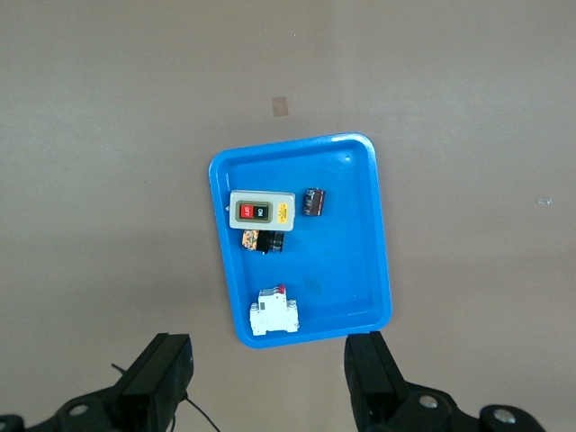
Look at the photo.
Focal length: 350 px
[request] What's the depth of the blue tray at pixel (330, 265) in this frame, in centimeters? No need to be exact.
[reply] 59 centimetres
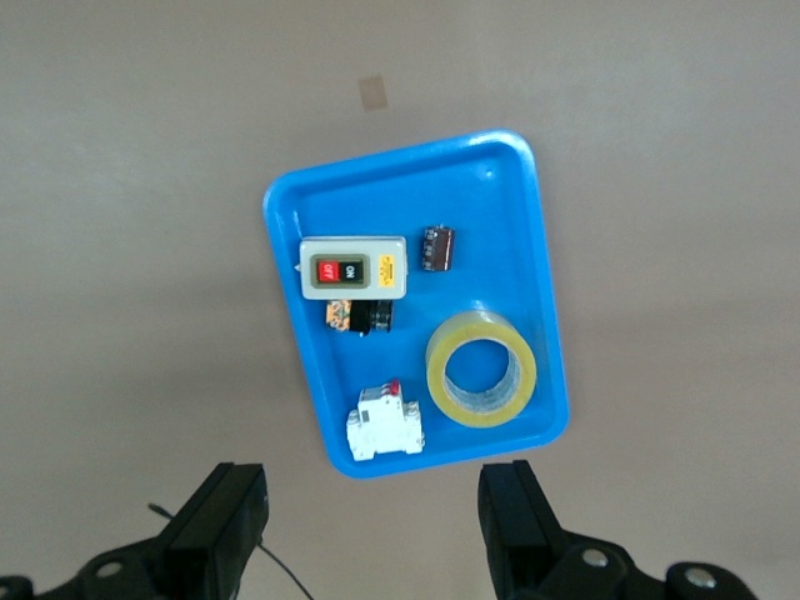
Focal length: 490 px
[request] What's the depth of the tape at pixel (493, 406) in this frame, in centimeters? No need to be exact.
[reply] 50 centimetres
